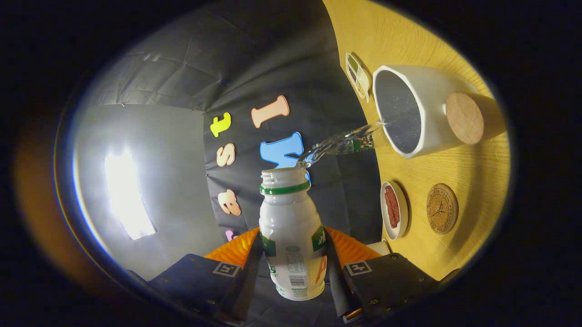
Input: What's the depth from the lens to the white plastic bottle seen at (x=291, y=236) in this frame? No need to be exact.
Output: about 10 centimetres
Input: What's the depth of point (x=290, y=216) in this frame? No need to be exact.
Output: about 10 centimetres
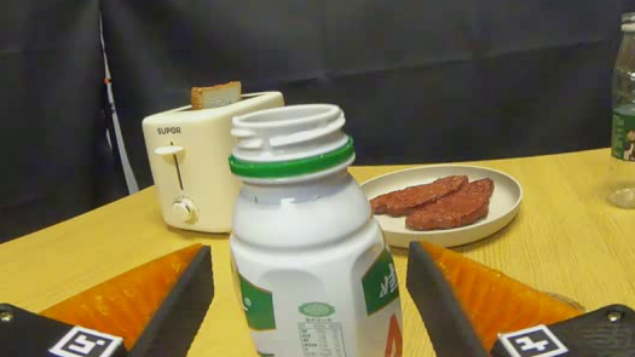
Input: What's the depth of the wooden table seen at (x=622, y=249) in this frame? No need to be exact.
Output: about 27 centimetres
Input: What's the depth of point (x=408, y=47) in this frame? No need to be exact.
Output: about 69 centimetres
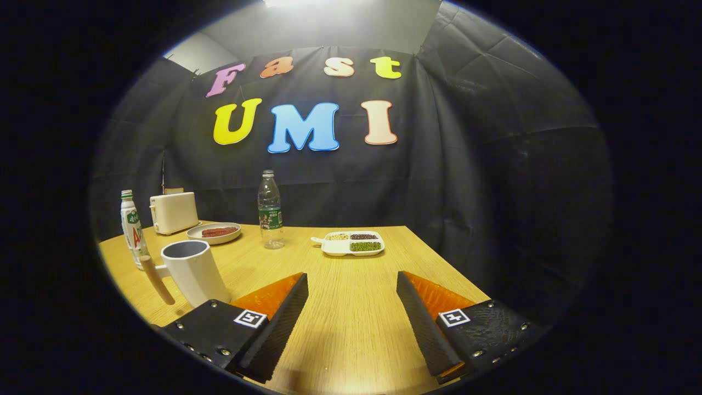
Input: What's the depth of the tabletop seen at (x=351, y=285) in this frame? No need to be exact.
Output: about 27 centimetres
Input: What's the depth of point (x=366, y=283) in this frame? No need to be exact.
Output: about 27 centimetres
